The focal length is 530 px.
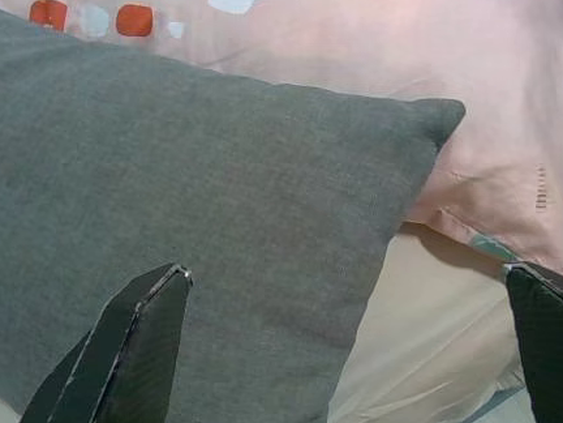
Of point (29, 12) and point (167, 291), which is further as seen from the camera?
point (29, 12)

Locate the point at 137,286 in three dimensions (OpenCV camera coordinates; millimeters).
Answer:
(-26, 13, 97)

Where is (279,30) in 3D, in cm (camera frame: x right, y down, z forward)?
(-0.1, -11.5, 33.8)

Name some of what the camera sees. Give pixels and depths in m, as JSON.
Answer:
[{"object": "grey pillow", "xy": [150, 187], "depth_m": 0.266}]

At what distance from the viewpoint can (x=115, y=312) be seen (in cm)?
8.7

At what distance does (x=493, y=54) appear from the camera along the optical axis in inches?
12.26

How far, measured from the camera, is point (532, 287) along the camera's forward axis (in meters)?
0.098

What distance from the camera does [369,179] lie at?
0.828 ft

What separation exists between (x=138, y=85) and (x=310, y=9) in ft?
0.393

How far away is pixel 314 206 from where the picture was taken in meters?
0.251

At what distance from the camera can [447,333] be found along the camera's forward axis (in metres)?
0.342

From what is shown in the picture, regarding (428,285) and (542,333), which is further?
(428,285)

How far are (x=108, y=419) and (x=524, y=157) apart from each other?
287 millimetres

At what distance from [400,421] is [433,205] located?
0.527 ft

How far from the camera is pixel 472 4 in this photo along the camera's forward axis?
32.3 cm

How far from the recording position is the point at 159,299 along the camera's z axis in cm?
9.4

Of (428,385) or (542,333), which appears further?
(428,385)
